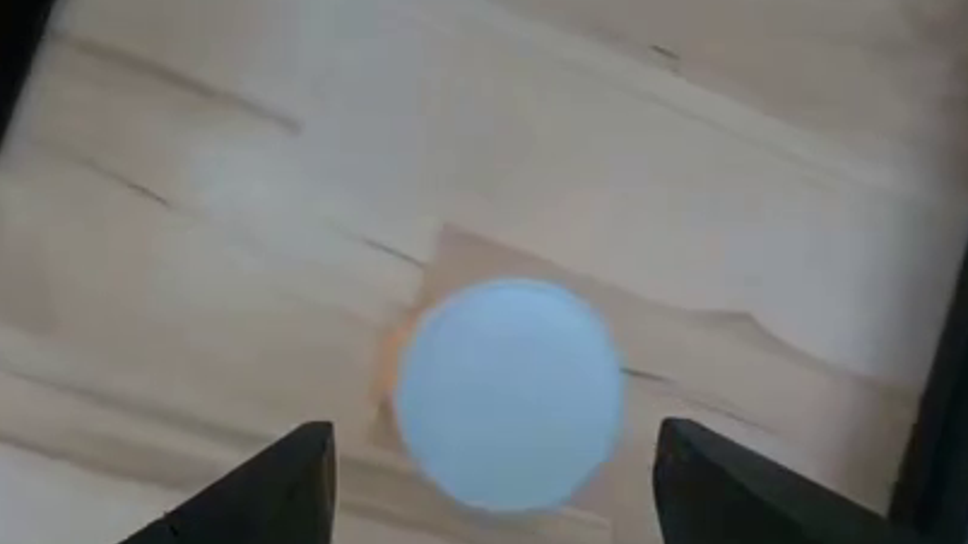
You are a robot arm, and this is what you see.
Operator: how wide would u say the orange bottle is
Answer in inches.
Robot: The orange bottle is roughly 1.0 in across.
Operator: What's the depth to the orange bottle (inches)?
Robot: The photo places the orange bottle at a depth of 3.5 in.
